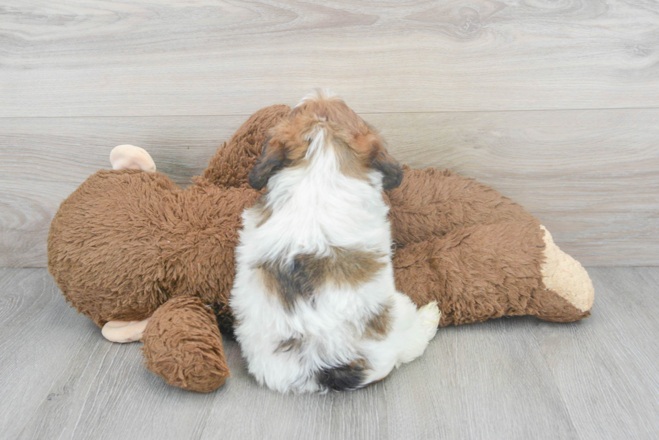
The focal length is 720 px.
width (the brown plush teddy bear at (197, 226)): 25.5 centimeters.
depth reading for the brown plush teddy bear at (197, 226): 63.7 centimeters.
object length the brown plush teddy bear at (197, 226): 48.0 centimeters.
